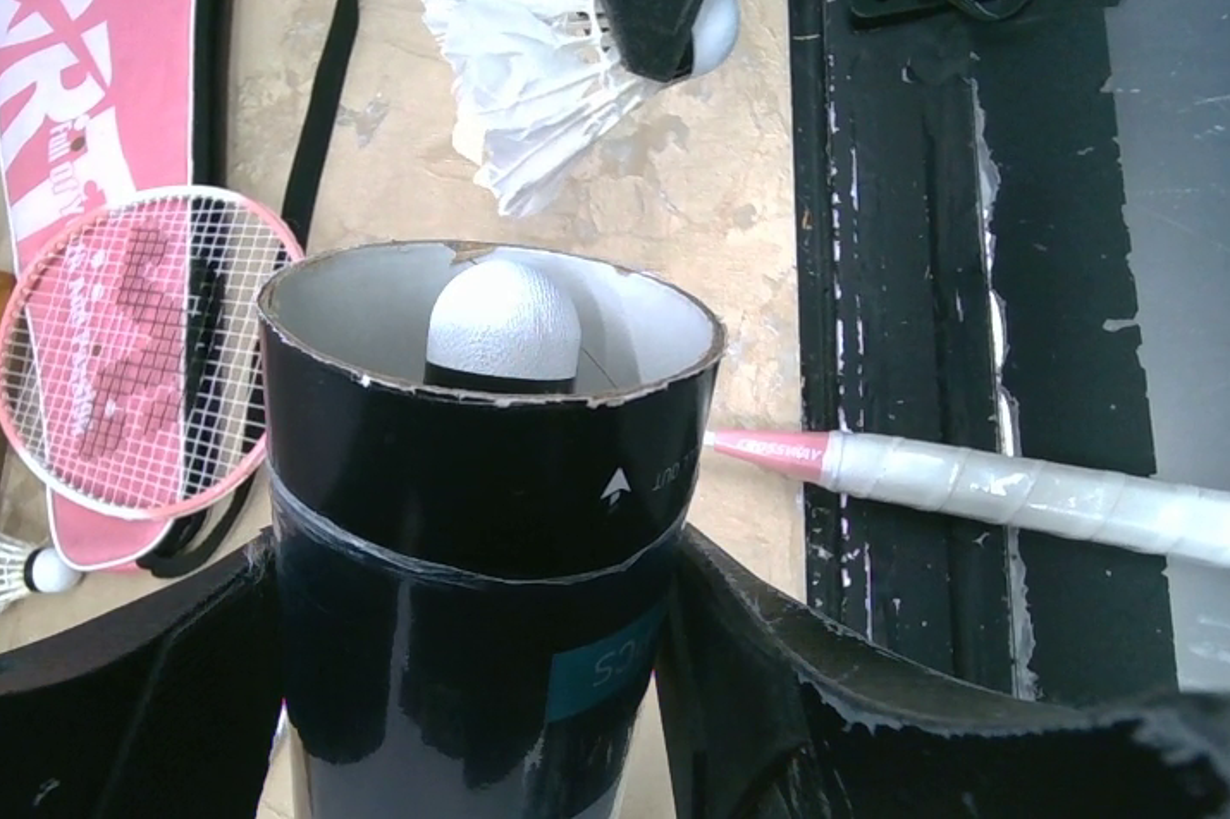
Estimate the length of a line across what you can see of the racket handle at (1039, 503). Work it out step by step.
Physical span ≈ 2.4 cm
Edges: (1035, 529), (1046, 463)
Span in pixels = √((1046 − 1035)² + (529 − 463)²) = 67 px
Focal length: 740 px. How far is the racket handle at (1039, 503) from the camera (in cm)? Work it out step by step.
Depth = focal length × physical span ÷ span in pixels = 740 × 2.4 ÷ 67 = 26.5 cm
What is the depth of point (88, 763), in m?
0.070
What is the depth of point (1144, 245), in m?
0.292
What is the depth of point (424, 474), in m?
0.086
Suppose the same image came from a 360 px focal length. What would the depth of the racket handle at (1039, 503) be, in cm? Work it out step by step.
Depth = focal length × physical span ÷ span in pixels = 360 × 2.4 ÷ 67 = 12.9 cm
